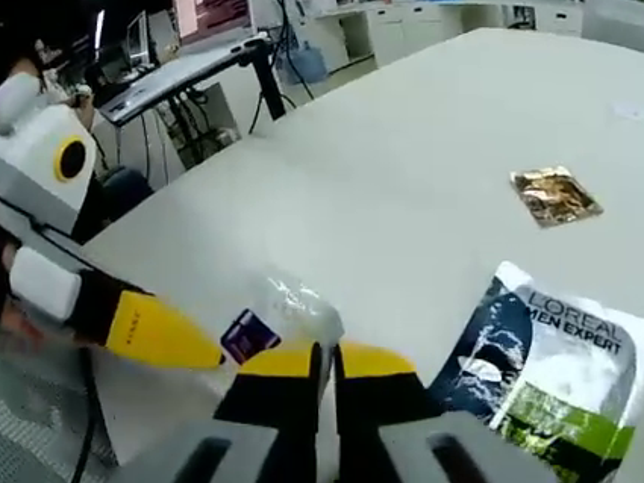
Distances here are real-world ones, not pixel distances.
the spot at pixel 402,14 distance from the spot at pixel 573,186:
2.622 metres.
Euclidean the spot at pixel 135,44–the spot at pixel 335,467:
1.590 metres.
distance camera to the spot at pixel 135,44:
1.049 metres.
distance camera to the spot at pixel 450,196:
0.235 metres.
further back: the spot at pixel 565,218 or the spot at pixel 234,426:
The spot at pixel 565,218.
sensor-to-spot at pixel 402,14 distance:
2.051 metres.
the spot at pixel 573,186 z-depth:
0.196 metres.
